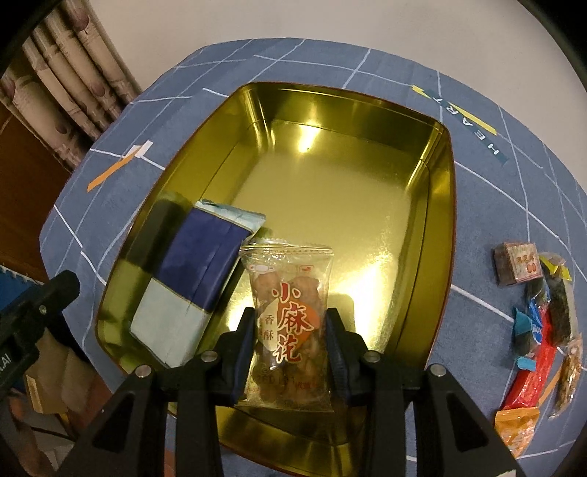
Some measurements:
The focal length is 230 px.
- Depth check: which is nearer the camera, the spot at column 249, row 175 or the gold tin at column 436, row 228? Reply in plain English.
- The gold tin at column 436, row 228, by the look of it.
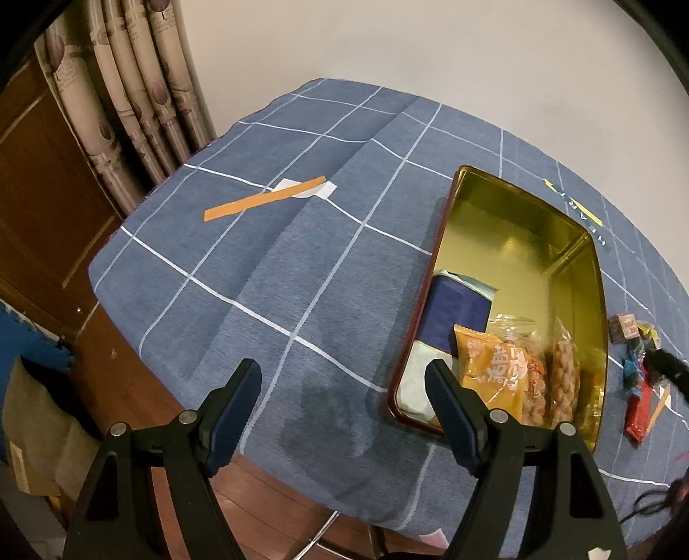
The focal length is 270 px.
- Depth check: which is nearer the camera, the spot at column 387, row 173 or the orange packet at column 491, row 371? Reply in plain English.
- The orange packet at column 491, row 371, by the look of it.
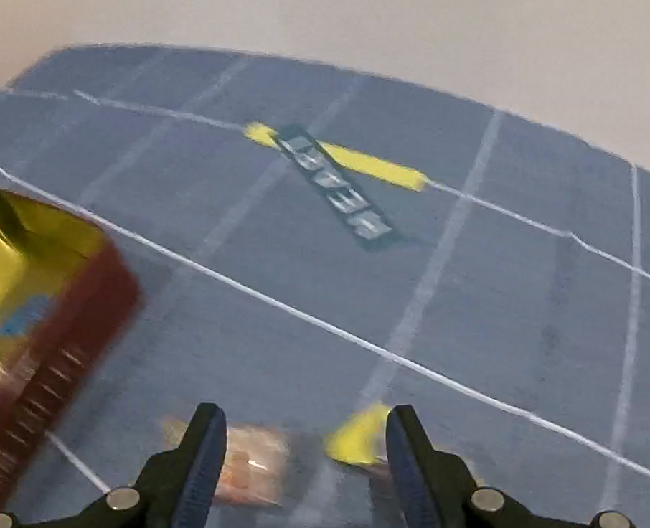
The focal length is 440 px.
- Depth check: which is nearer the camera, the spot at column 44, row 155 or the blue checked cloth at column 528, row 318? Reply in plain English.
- The blue checked cloth at column 528, row 318, by the look of it.
